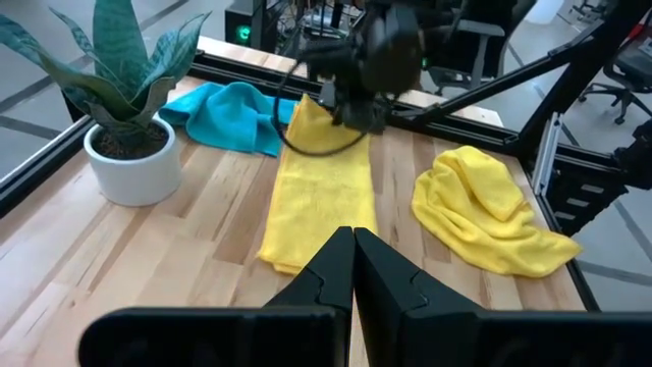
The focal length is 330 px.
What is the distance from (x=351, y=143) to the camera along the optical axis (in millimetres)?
547

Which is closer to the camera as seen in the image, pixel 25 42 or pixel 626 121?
pixel 25 42

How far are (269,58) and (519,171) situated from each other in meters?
0.585

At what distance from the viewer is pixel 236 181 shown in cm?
48.2

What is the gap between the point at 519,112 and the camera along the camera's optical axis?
8.177 ft

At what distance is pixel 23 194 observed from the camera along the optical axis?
1.292 ft

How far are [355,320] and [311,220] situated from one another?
13.7 cm

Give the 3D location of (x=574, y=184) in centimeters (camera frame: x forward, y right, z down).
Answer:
(68.5, 51.6, -0.4)

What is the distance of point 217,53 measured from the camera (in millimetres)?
722

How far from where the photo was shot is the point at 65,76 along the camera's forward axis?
29.1cm

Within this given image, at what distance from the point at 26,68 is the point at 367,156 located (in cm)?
234.1

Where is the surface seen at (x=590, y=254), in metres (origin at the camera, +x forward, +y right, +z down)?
(1.766, 1.420, 0.369)

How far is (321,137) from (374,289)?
0.476m

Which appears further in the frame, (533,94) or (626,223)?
(533,94)

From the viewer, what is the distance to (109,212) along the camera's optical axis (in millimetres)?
404

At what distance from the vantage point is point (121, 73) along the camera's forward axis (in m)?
0.366

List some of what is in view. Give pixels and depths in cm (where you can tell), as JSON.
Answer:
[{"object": "towel", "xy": [310, 204], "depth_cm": 45.8}, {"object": "small peak", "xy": [324, 120]}]

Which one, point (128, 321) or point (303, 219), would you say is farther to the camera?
point (303, 219)
